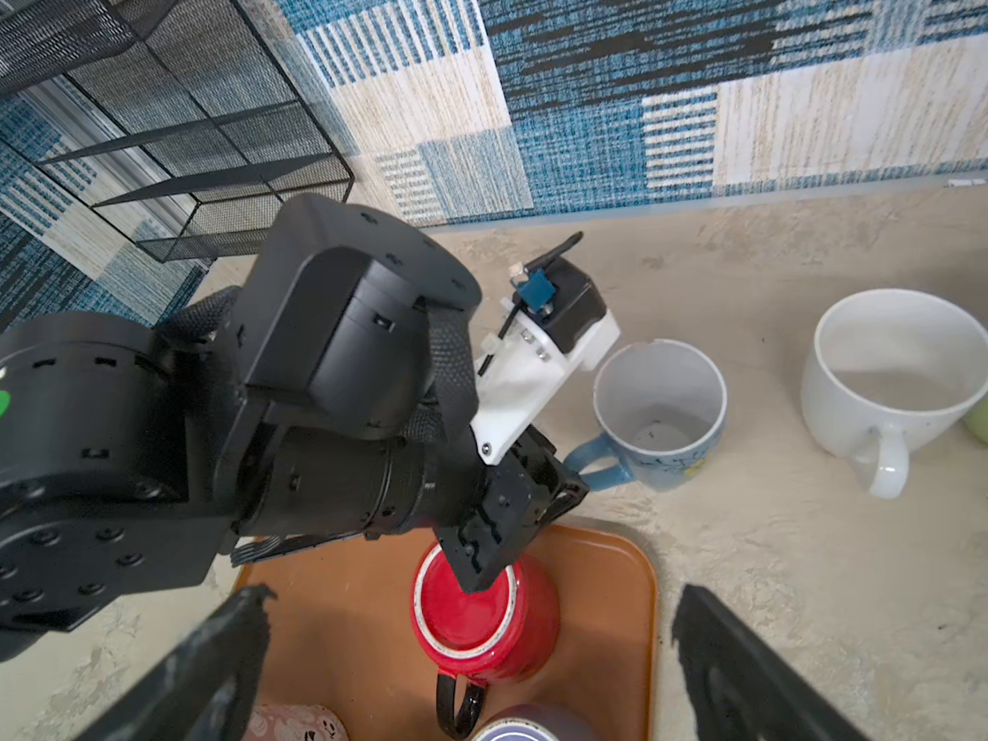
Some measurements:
Which sideways direction, as seen in the image, moves the gripper away from the orange tray at [348, 660]?

right

Suppose the red mug at [487, 634] doesn't move. Would the gripper need to move left to come in line with it?

No

Say the robot moves its gripper 390 mm forward in the direction it's pointing. Would the fingertips end up past where they'd be level with the orange tray at [348, 660]?

Yes

